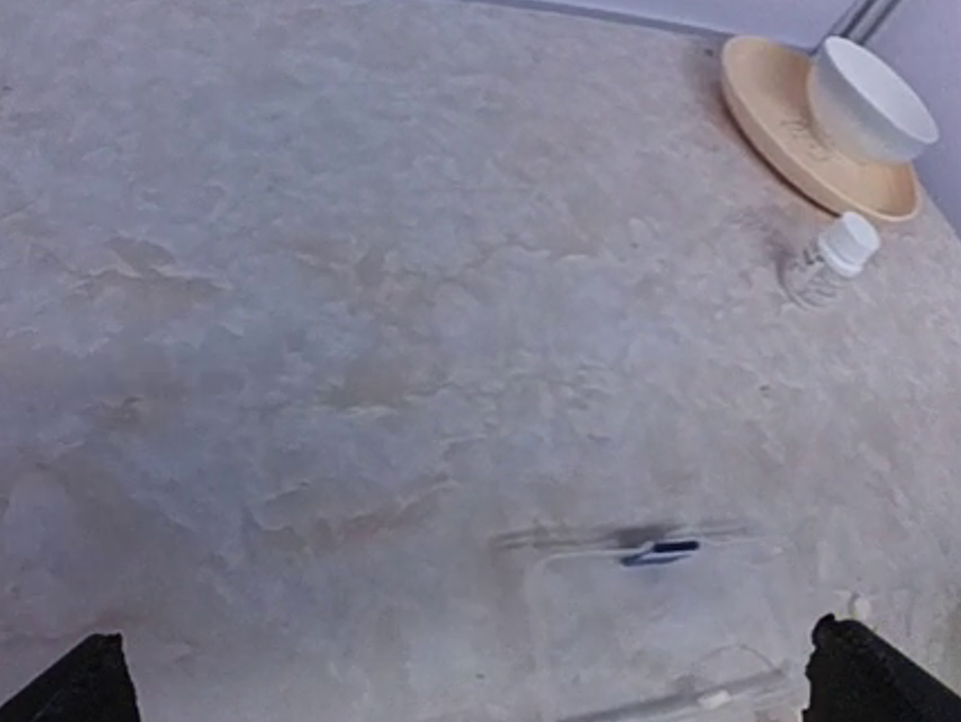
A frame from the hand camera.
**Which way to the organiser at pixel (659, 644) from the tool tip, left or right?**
Right.

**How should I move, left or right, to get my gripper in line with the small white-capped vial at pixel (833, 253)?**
Right.

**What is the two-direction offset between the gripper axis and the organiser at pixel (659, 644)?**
7.6 centimeters to the right, then 16.1 centimeters down.

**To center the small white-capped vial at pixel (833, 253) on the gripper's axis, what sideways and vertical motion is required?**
21.4 centimeters to the right, then 8.3 centimeters down.

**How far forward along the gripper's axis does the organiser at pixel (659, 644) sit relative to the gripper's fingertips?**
13.0 centimeters.

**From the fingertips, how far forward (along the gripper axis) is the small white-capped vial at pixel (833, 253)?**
32.8 centimeters.

